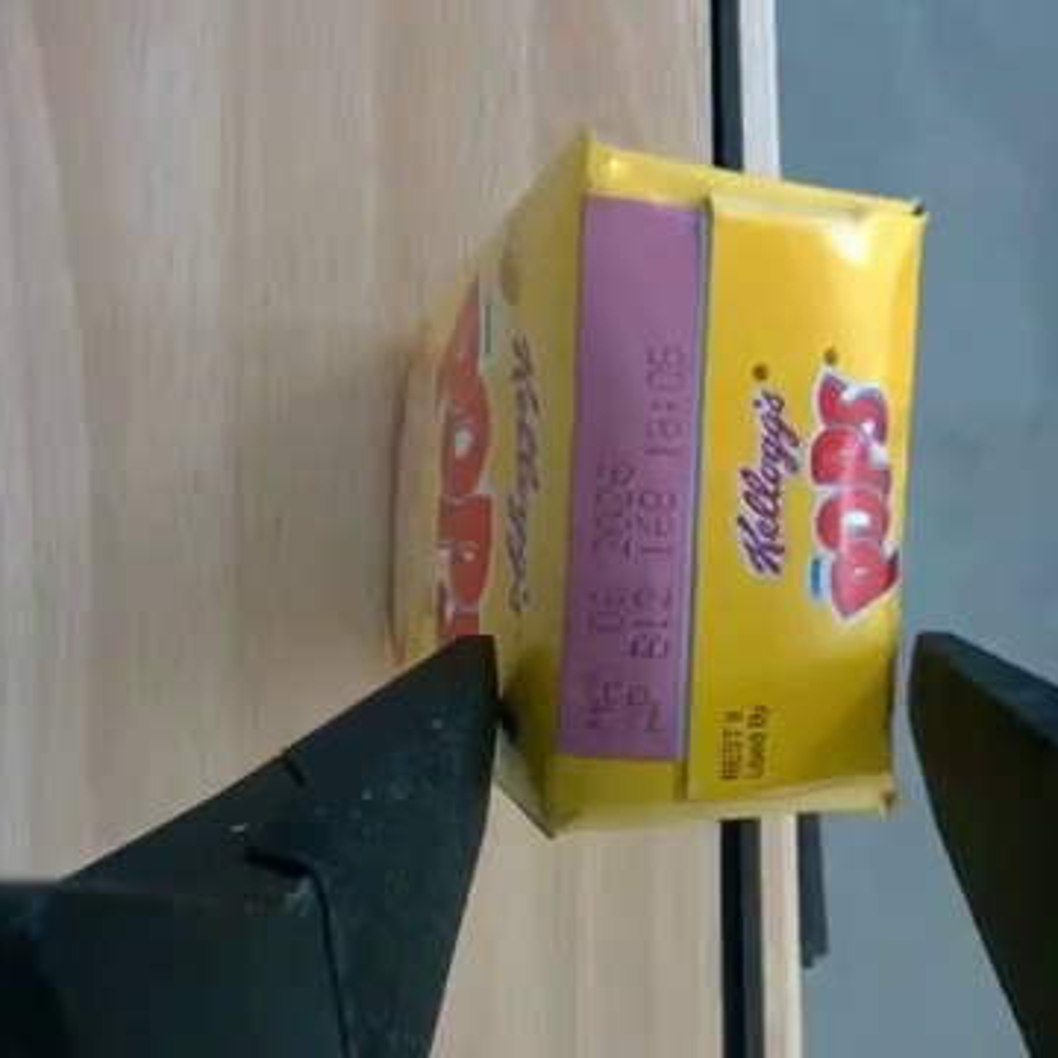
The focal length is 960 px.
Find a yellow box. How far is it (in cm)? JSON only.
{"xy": [659, 398], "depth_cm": 9.6}
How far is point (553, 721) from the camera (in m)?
0.097
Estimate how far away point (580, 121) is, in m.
0.220
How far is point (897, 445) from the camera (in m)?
0.104
